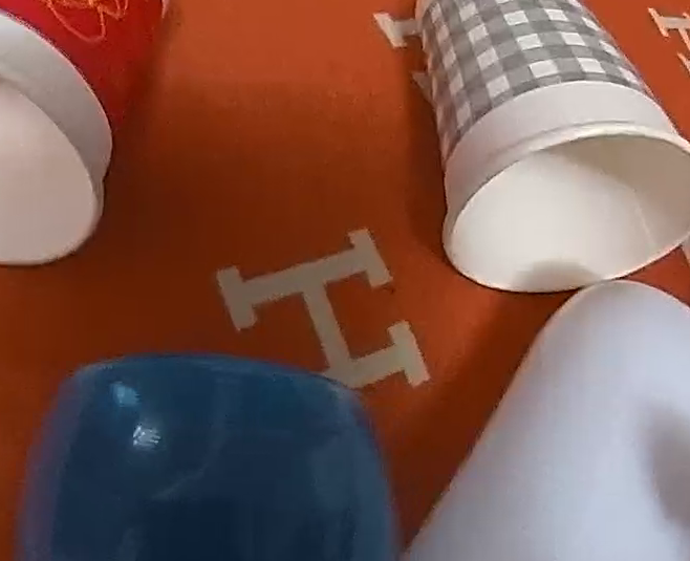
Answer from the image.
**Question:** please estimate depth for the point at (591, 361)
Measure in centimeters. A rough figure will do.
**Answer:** Looking through the camera, the point at (591, 361) is about 13 centimeters away.

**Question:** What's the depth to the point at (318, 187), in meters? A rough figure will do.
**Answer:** From where the picture was taken, the point at (318, 187) is about 0.18 meters away.

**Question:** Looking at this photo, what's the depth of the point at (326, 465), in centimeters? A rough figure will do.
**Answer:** From the lens, the point at (326, 465) is about 10 centimeters away.

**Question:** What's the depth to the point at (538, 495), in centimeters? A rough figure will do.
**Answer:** The point at (538, 495) lies at roughly 11 centimeters from the camera.

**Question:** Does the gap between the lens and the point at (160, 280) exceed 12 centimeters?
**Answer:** yes

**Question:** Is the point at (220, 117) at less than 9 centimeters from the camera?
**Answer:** no

